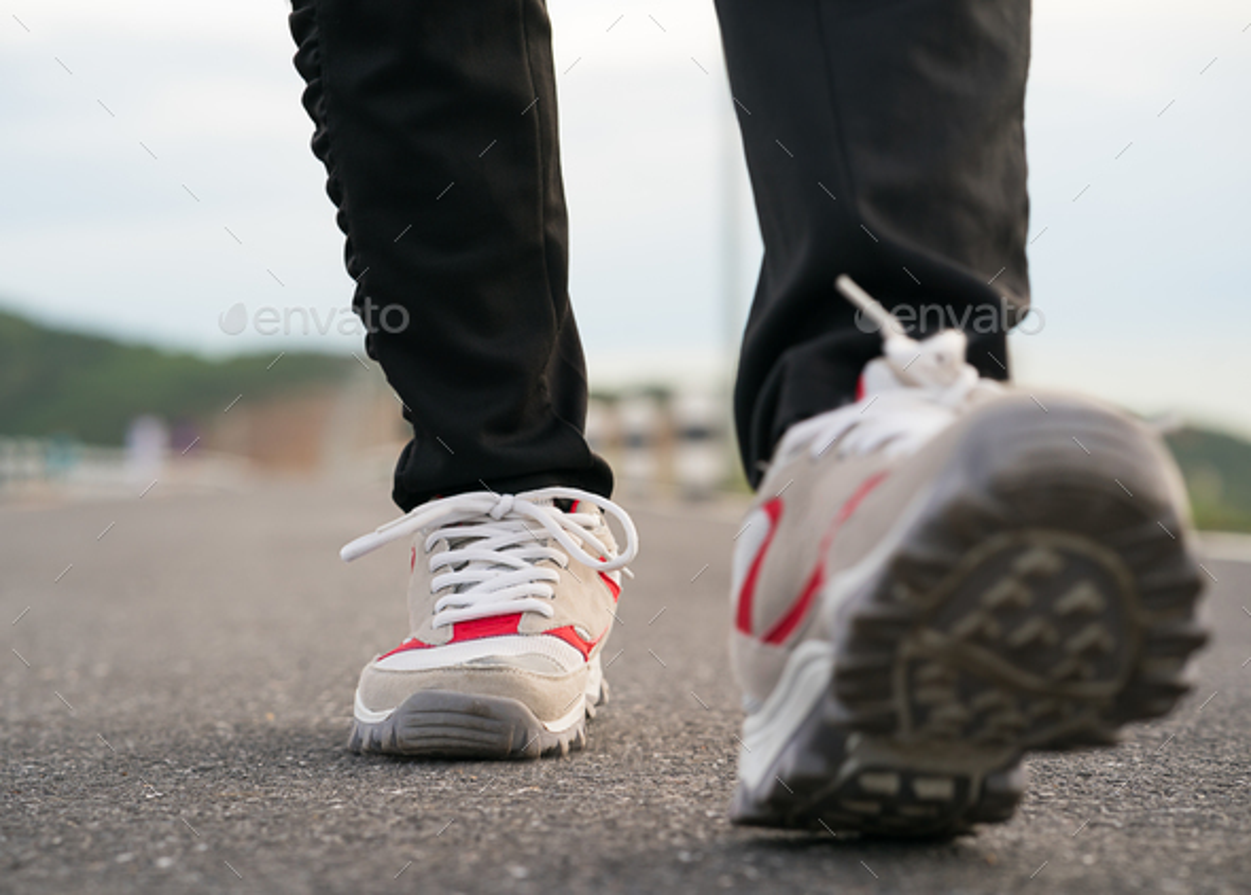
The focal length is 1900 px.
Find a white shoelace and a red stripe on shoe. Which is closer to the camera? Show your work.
White shoelace: at (503, 548), depth: about 90.2 cm
Red stripe on shoe: at (819, 571), depth: about 61.3 cm
Compare the depths: 61.3 < 90.2
Closer: red stripe on shoe
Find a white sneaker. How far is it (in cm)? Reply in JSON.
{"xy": [953, 597], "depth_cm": 54.0}
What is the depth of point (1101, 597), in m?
0.54
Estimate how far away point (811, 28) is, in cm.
68.8
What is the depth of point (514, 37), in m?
0.88
